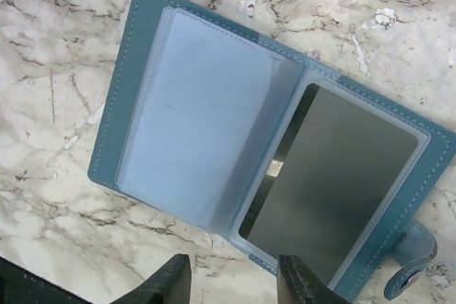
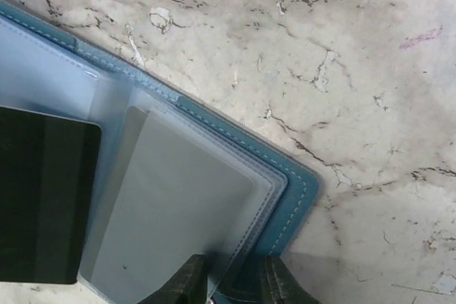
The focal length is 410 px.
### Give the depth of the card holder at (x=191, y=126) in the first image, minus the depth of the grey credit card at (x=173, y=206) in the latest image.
4.3cm

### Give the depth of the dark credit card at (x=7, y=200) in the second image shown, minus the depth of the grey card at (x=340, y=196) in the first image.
-3.3cm

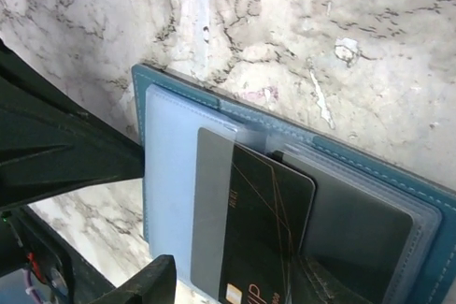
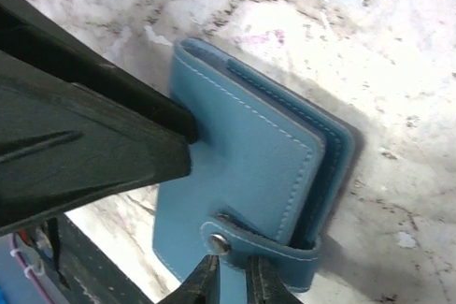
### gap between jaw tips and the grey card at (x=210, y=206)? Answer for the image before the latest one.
3.5cm

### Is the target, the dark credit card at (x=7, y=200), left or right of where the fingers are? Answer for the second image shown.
left

